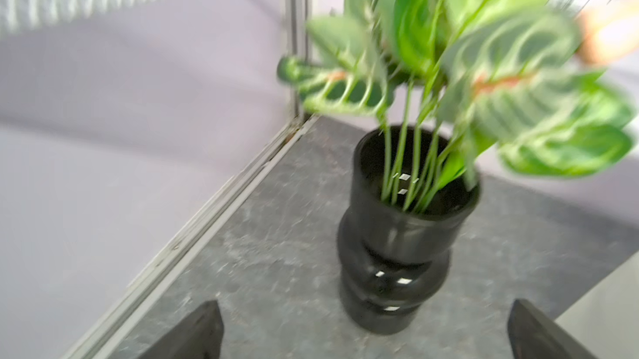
how far forward along the tool axis is the black ribbed vase at (403, 250) relative to the finger tips
[A] 61 millimeters
[B] 96 millimeters
Answer:
B
left or right of the jaws: the black ribbed vase at (403, 250)
[A] right
[B] left
Answer:
A
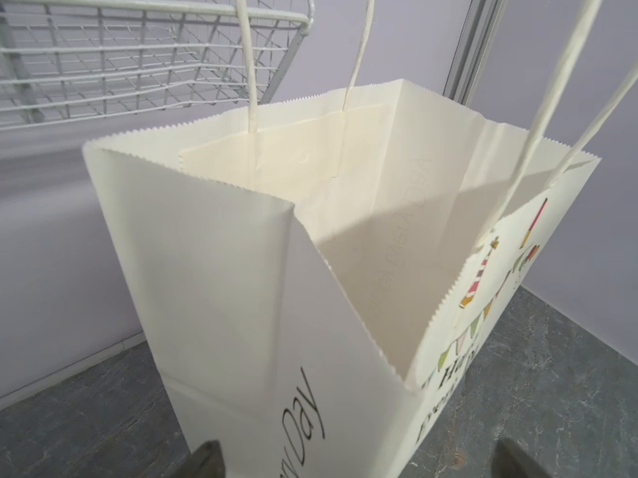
how far forward along the tool axis is the bag at (236, 316) relative to the finger tips
[A] 106 millimeters
[B] 67 millimeters
[C] 42 millimeters
Answer:
C
left or right of the jaws: the bag at (236, 316)
[A] right
[B] left
Answer:
B
